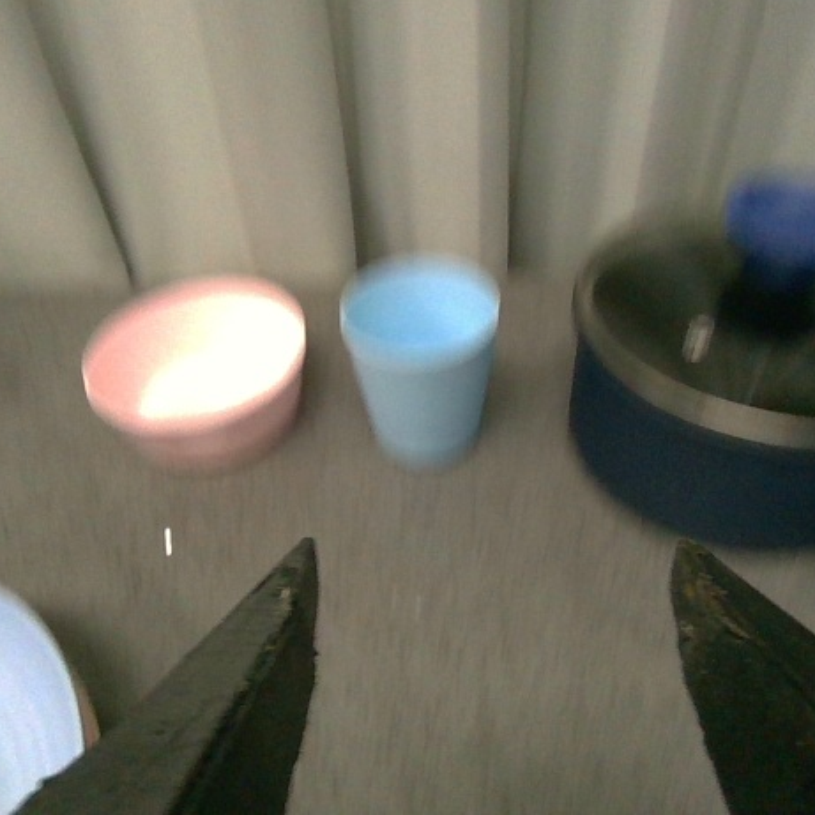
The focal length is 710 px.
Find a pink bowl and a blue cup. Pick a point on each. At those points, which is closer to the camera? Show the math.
Pink bowl: pixel (195, 368), depth ≈ 43.7 cm
Blue cup: pixel (418, 312), depth ≈ 38.4 cm
Compare the depths: 38.4 < 43.7
Answer: blue cup
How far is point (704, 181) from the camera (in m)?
0.526
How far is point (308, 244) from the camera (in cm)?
49.8
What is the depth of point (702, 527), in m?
0.316
